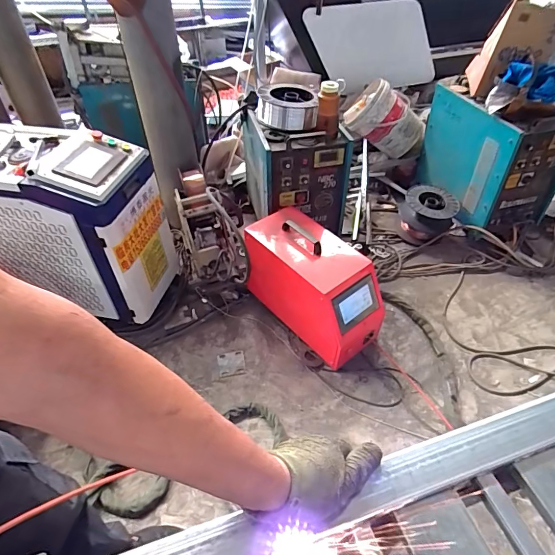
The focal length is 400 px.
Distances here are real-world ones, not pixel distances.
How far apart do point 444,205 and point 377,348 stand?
867 millimetres

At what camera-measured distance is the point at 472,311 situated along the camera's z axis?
180.7 centimetres

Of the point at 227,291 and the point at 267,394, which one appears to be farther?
the point at 227,291

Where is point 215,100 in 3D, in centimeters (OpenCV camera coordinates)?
(-40.8, -116.3, 263.8)

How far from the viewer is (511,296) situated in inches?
72.93

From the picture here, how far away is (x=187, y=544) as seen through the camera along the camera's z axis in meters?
0.415

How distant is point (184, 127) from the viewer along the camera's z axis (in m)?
1.797

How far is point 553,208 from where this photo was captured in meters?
2.122

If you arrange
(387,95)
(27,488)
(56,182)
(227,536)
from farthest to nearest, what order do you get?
(387,95) > (56,182) > (27,488) > (227,536)

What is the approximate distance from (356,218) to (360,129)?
0.540m

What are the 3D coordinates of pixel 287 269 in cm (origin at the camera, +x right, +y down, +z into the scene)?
(3.9, -3.2, 150.5)

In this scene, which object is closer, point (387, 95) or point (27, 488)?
point (27, 488)

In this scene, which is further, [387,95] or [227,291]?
[387,95]

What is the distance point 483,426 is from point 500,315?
1.478m

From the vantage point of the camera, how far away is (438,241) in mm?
2099

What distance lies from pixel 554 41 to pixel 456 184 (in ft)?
2.365

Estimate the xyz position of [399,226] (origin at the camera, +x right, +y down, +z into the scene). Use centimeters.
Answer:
(66.9, -27.9, 220.4)

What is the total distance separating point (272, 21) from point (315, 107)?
1.274 meters

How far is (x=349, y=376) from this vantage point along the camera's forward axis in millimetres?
1549

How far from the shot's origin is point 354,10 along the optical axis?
2.379 metres

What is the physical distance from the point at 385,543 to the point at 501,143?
182.4 centimetres

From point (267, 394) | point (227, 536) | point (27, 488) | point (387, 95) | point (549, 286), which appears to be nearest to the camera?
point (227, 536)

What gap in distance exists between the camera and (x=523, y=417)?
0.505 m
